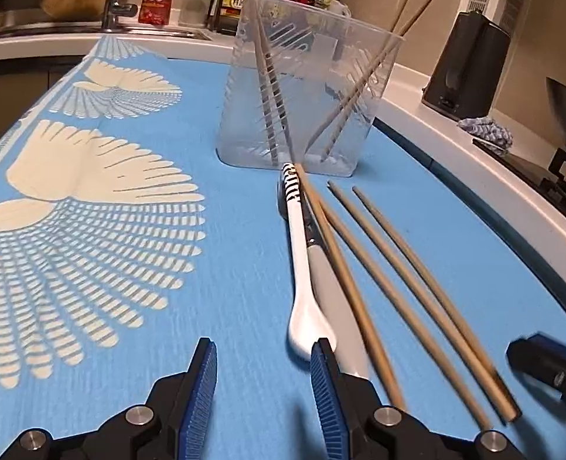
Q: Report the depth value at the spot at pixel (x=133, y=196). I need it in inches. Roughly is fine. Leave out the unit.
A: 9
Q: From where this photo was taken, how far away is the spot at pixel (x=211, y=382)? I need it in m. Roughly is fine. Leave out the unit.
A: 0.11
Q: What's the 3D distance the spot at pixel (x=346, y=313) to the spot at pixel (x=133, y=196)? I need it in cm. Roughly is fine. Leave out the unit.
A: 16
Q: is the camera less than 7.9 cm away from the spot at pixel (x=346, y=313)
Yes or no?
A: No.
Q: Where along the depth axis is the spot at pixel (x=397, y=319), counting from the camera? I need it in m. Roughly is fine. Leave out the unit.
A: 0.20
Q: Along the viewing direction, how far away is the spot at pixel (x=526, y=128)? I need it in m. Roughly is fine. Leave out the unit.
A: 0.85
